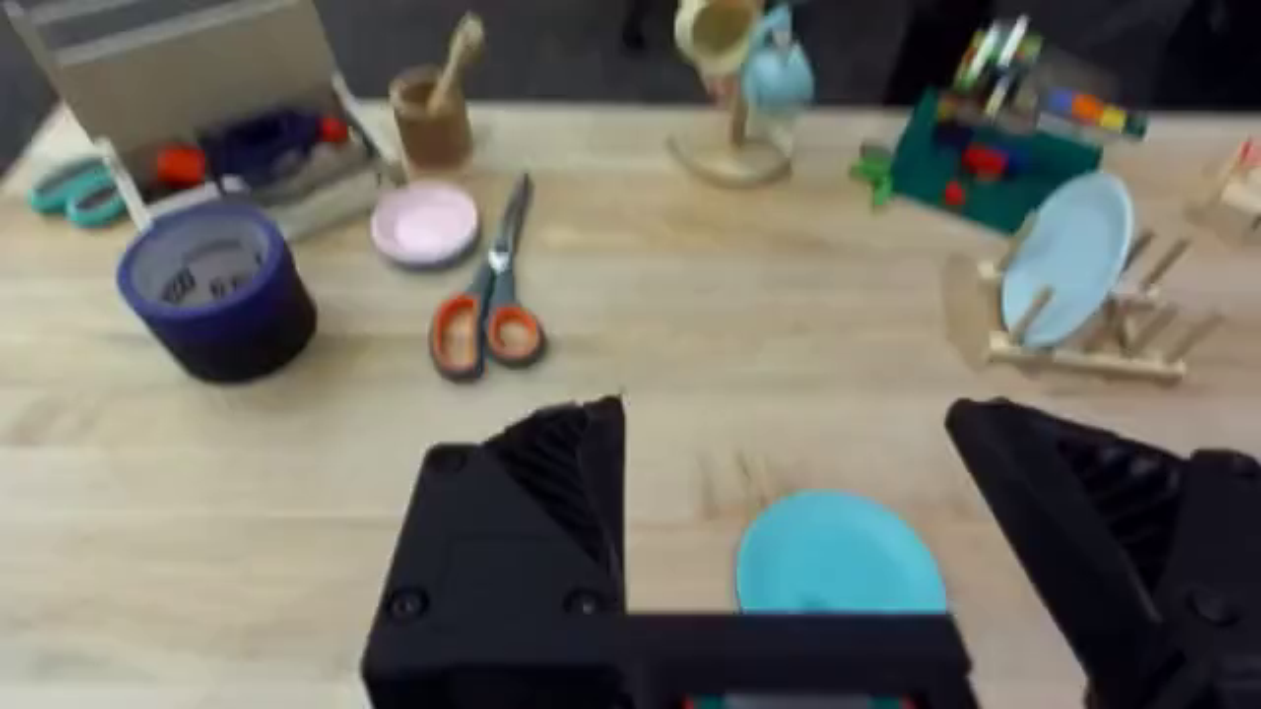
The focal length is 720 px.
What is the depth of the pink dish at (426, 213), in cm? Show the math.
Physical size ≈ 7.9 cm
Edges: (371, 224), (477, 224)
Size in the image = 477 − 371 = 106 px
Depth = focal length × physical size ÷ size in the image = 720 × 7.9 ÷ 106 = 53.7 cm
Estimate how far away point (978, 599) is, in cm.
40.3
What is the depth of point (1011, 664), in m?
0.383
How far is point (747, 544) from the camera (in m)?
0.413
